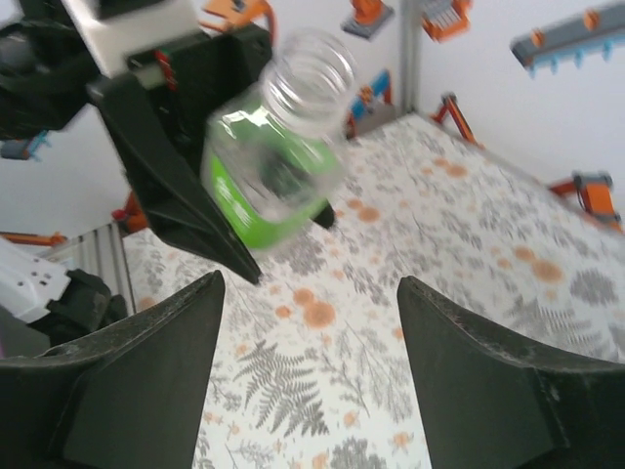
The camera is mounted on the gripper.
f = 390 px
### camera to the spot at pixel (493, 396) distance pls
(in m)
It's roughly 0.072 metres from the lens.

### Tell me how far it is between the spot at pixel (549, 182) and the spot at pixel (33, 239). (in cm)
About 99.3 centimetres apart.

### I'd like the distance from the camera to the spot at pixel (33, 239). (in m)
0.749 metres, roughly.

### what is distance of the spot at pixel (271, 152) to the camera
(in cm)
Around 14.9 centimetres.

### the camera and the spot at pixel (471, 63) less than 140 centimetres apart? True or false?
true

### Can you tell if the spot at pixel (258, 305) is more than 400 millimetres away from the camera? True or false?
true

